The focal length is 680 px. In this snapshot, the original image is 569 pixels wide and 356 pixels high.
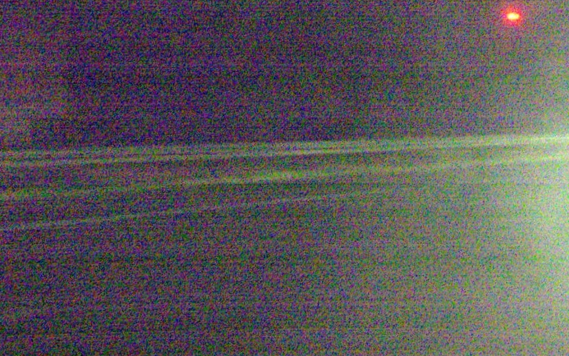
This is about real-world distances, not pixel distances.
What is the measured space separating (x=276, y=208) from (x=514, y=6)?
29408 millimetres

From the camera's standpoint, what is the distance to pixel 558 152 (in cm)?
2035

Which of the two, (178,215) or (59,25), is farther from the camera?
(59,25)

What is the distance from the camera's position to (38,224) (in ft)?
29.9

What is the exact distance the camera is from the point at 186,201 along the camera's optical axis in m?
11.1

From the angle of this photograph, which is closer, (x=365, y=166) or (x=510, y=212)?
(x=510, y=212)

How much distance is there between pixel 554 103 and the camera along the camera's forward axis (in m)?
30.0

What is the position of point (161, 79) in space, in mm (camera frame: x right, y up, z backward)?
(-3636, 2869, -21123)

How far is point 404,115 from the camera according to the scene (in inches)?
1027

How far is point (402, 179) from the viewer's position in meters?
14.1

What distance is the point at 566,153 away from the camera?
2065cm

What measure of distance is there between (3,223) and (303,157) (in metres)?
10.2

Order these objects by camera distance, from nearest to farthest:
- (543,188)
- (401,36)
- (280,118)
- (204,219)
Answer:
(204,219), (543,188), (280,118), (401,36)

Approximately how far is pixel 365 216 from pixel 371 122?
1408cm

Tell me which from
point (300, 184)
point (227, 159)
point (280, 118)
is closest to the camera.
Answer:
point (300, 184)

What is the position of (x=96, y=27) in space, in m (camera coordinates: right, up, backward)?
(-5.50, 4.33, -20.94)

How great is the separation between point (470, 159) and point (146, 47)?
35.0 ft

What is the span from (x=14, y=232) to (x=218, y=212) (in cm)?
262

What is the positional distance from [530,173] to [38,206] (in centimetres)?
1007

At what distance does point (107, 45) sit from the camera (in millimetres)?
20570

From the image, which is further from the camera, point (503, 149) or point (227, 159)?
point (503, 149)

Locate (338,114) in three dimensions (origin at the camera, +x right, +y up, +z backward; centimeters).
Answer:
(193, 214, -2376)

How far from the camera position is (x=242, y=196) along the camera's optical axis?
1147cm
